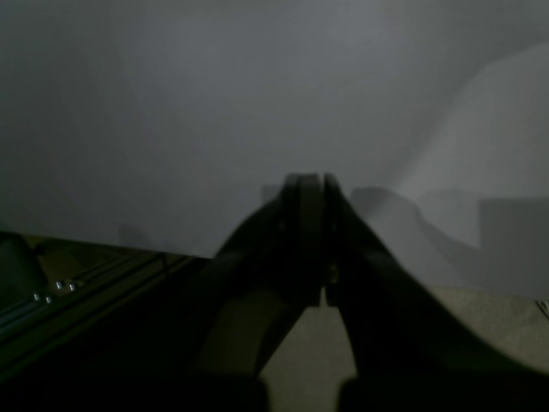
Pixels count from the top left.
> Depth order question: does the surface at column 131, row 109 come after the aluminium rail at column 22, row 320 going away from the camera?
No
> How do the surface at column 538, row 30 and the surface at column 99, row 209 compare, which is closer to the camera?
surface at column 538, row 30
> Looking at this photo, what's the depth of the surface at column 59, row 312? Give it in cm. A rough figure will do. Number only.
40
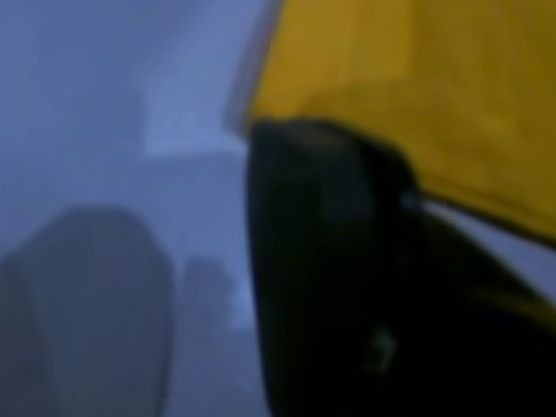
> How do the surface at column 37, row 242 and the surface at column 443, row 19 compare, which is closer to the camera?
surface at column 37, row 242
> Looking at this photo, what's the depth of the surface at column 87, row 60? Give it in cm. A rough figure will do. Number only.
15
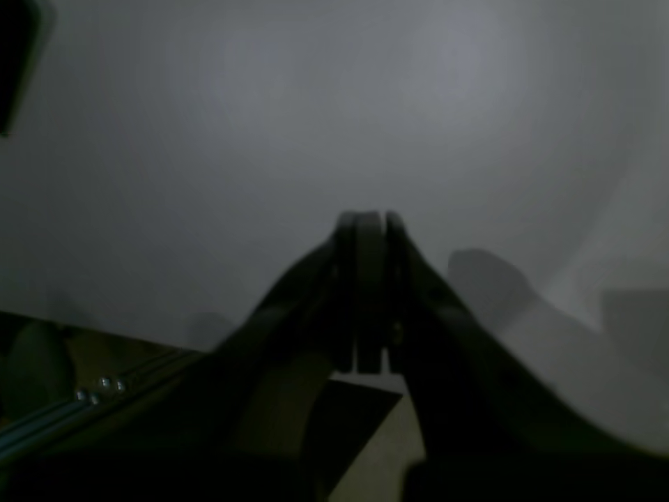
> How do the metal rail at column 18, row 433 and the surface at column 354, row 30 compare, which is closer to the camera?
surface at column 354, row 30
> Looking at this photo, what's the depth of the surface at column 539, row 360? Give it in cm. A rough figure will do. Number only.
19
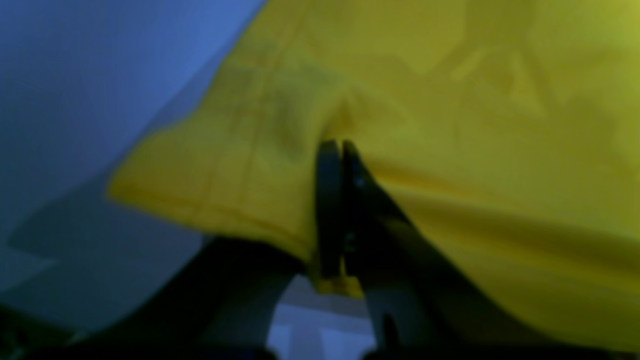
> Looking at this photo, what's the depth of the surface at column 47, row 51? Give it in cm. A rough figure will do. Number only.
17
